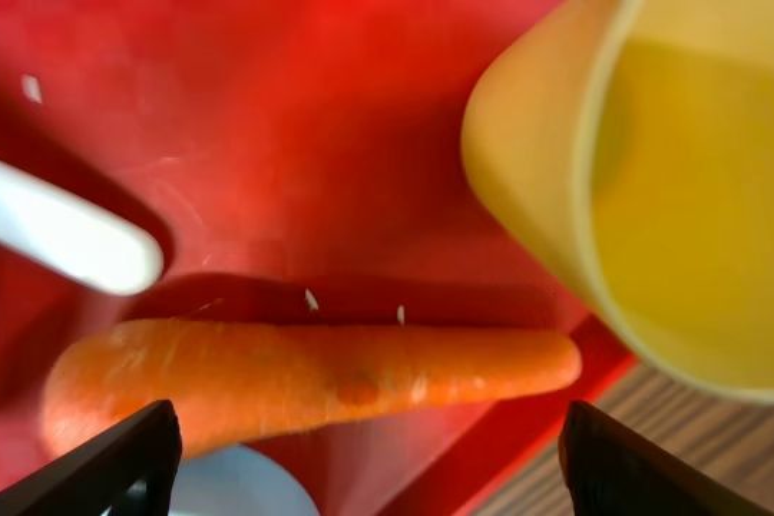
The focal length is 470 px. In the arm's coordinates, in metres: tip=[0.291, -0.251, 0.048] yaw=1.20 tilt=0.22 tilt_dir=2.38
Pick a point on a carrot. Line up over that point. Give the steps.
Carrot: pixel (257, 380)
Going straight down, the gripper lands at: (360, 343)
Error right in the picture: about -0.027 m
Error up in the picture: about -0.005 m
Picture right, in the arm's axes = (cos(yaw), sin(yaw)) = (cos(1.20), sin(1.20)) = (0.362, 0.932)
Picture up, in the arm's axes = (-sin(yaw), cos(yaw)) = (-0.932, 0.362)
Move = error right * picture right + error up * picture up = -0.027 * (0.362, 0.932) + (-0.005) * (-0.932, 0.362) = (-0.005, -0.027) m
Target = tip + move = (0.291, -0.251) + (-0.005, -0.027) = (0.286, -0.278) m
Length of the move = sqrt((-0.005)^2 + (-0.027)^2) = 0.027 m
Lined up to begin with (within 0.02 m)? 0.027 >= 0.02, so no
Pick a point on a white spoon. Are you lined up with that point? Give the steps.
White spoon: pixel (35, 217)
Going straight down, the gripper lands at: (360, 343)
Error right in the picture: about -0.083 m
Error up in the picture: about 0.036 m
Picture right, in the arm's axes = (cos(yaw), sin(yaw)) = (cos(1.20), sin(1.20)) = (0.362, 0.932)
Picture up, in the arm's axes = (-sin(yaw), cos(yaw)) = (-0.932, 0.362)
Move = error right * picture right + error up * picture up = -0.083 * (0.362, 0.932) + 0.036 * (-0.932, 0.362) = (-0.064, -0.064) m
Target = tip + move = (0.291, -0.251) + (-0.064, -0.064) = (0.227, -0.315) m
Length of the move = sqrt((-0.064)^2 + (-0.064)^2) = 0.091 m
Lined up (within 0.02 m)? 0.091 >= 0.02, so no
